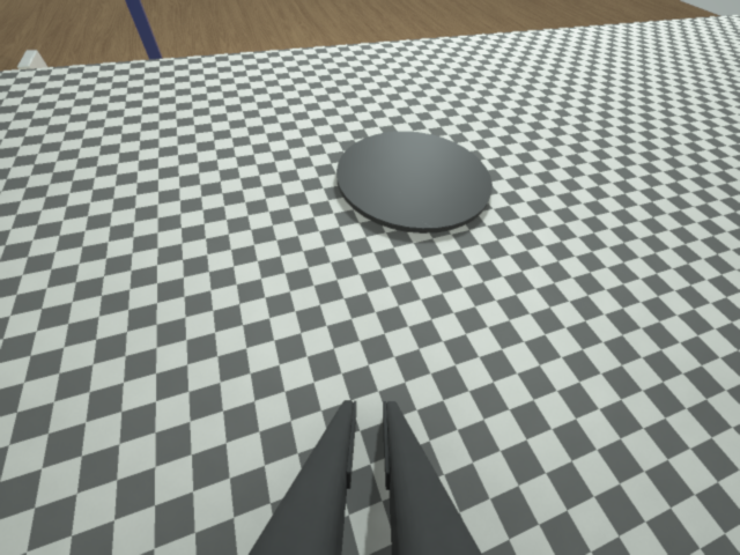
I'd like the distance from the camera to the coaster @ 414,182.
Roughly 8.0 inches
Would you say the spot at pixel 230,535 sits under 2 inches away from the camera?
Nope
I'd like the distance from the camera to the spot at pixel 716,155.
Roughly 9.7 inches
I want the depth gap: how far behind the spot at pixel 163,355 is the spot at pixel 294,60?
Roughly 6.7 inches
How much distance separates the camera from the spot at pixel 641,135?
Roughly 10.2 inches
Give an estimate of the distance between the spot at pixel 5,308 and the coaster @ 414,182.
Roughly 7.9 inches
